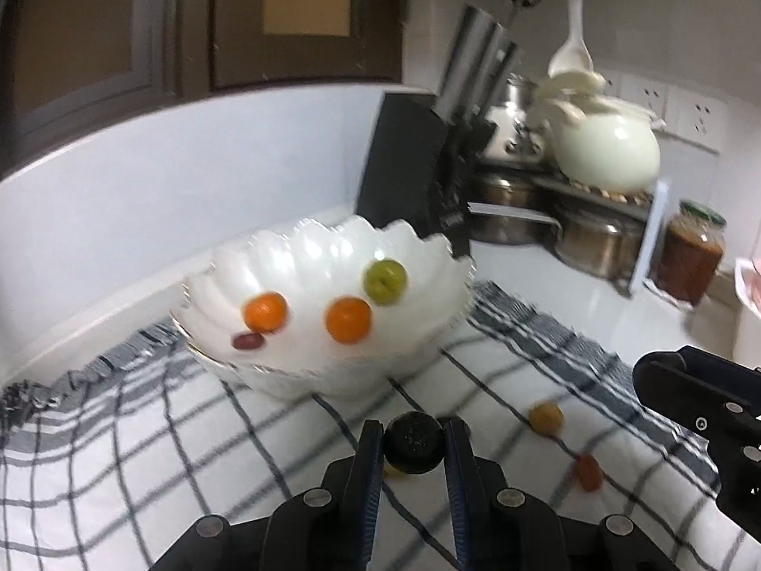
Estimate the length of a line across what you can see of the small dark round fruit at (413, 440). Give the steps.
Actual size ≈ 2.2 cm
Edges: (413, 411), (413, 473)
Apparent size = 473 − 411 = 62 px
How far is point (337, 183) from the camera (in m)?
0.501
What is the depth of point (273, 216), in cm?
44.9
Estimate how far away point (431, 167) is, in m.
0.365
